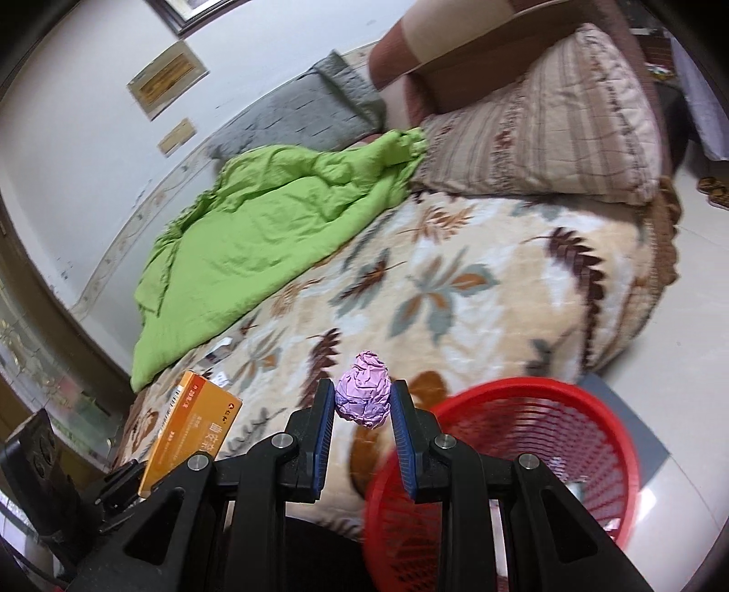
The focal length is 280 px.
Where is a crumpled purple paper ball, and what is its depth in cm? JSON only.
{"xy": [362, 395], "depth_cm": 12.0}
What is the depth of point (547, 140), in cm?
28.6
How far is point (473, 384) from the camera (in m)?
0.24
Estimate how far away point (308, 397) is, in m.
0.34
